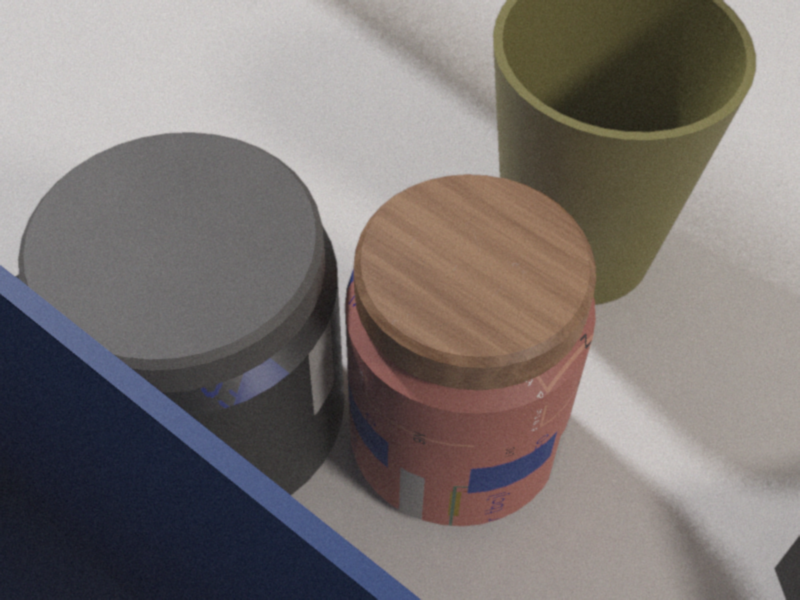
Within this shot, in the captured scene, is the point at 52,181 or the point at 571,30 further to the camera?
the point at 52,181

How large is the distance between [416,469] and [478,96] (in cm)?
20.0

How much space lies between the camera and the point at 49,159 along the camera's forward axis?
44.2 centimetres

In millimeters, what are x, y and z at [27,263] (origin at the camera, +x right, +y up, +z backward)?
(-99, 10, -294)

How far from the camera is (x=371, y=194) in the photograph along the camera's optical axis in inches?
17.08

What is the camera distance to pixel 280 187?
0.31 metres

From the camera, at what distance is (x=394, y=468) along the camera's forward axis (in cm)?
32.9

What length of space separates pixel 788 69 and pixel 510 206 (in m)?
0.23

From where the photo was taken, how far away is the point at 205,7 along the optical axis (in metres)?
0.50

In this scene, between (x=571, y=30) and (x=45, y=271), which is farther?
(x=571, y=30)

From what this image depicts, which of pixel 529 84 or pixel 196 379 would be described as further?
pixel 529 84

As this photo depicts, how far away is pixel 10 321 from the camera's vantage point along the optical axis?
205mm

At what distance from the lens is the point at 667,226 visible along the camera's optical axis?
1.222 ft

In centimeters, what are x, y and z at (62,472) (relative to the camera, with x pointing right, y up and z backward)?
(-8.4, -4.3, -27.4)

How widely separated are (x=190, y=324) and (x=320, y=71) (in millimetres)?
218

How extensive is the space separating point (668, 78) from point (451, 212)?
12.3 cm

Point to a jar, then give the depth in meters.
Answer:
(203, 288), 0.290 meters

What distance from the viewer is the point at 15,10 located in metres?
0.49
